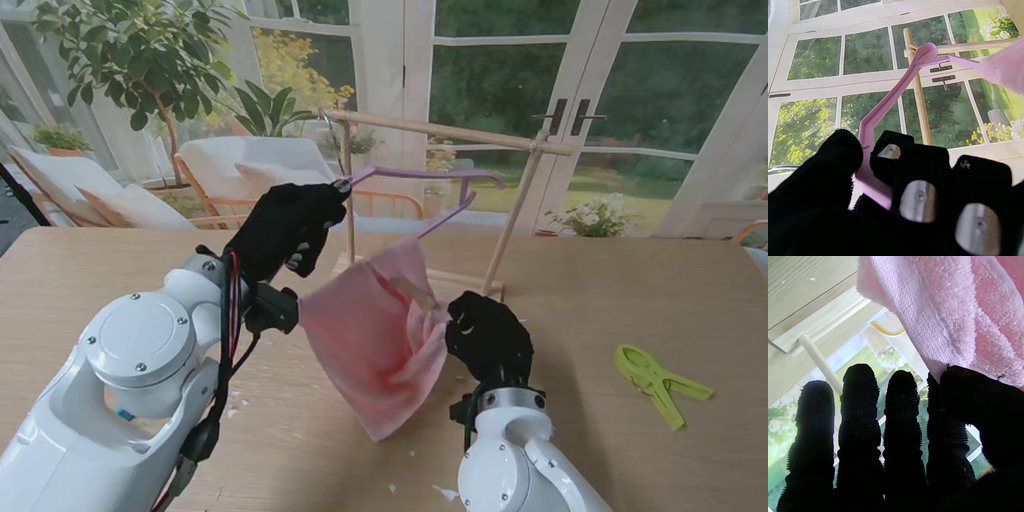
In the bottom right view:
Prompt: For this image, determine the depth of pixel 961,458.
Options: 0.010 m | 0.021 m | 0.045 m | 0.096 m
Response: 0.096 m

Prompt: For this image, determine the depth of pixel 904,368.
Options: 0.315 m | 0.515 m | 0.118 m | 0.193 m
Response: 0.515 m

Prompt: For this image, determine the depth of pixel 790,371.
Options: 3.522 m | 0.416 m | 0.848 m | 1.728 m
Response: 0.416 m

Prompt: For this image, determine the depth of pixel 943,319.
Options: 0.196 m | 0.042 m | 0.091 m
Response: 0.091 m

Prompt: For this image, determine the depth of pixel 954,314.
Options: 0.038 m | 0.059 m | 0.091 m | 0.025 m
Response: 0.091 m

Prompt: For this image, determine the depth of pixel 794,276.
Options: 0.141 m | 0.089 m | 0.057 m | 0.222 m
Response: 0.222 m

